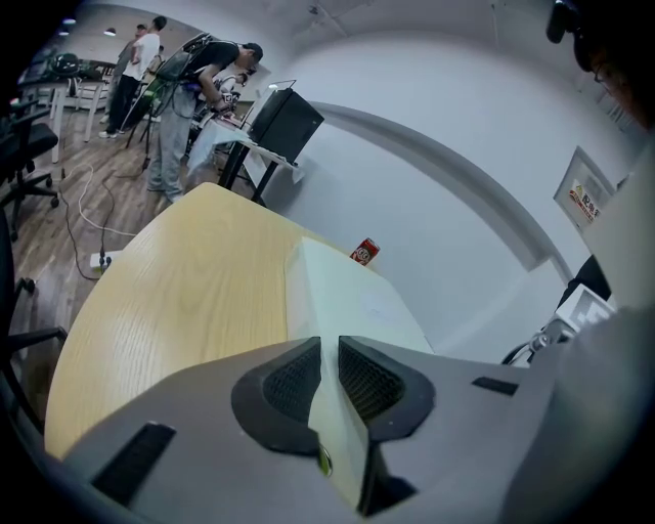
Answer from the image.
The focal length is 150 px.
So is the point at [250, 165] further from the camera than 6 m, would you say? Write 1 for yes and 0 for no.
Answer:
0
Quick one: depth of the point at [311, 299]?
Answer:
The picture puts the point at [311, 299] at a depth of 0.139 m.
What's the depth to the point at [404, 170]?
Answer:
Along the camera's viewing axis, the point at [404, 170] is 0.947 m out.
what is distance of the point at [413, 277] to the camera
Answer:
Measured from the camera, the point at [413, 277] is 0.891 m away.
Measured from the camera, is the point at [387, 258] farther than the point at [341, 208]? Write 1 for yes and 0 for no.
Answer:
0
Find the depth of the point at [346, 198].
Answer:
From where the picture was taken, the point at [346, 198] is about 1.216 m away.
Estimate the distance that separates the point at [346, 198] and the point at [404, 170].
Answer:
The distance separating the point at [346, 198] and the point at [404, 170] is roughly 0.497 m.
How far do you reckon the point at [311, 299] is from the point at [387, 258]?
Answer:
The point at [387, 258] lies at a distance from the point at [311, 299] of about 0.960 m.
